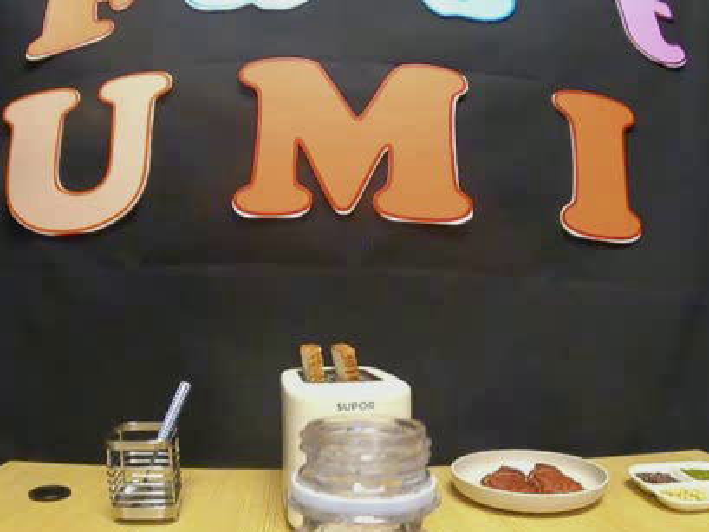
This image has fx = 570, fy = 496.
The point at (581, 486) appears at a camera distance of 23.9in.
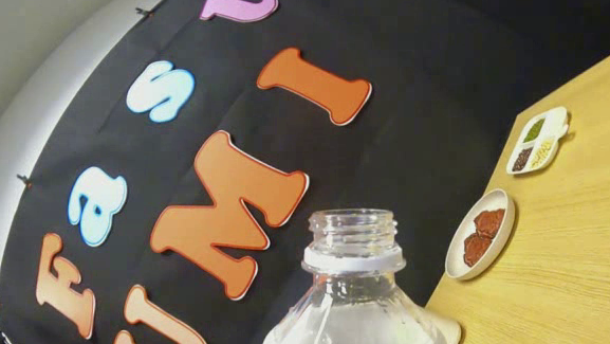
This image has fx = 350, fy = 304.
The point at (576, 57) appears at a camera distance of 33.3in.
